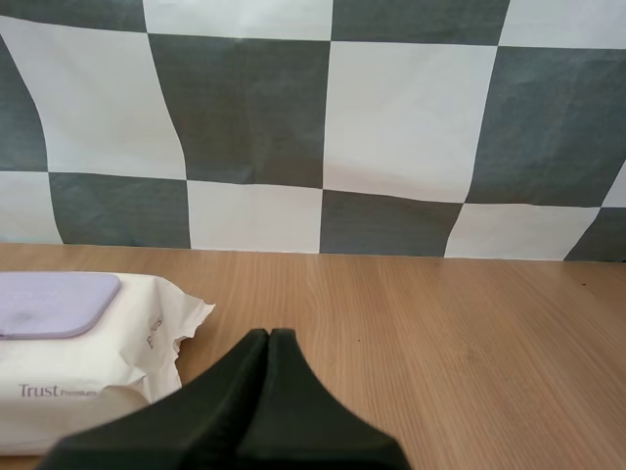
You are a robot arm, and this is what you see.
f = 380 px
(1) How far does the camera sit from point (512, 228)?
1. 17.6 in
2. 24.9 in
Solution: 1
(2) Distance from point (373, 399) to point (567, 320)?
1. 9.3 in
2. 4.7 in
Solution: 1
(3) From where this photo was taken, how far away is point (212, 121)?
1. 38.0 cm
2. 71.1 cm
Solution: 1
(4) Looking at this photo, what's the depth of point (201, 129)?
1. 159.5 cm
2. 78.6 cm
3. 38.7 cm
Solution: 3
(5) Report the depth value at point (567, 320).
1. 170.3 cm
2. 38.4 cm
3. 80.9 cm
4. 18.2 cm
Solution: 2
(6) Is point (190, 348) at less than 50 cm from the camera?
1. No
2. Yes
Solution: 2
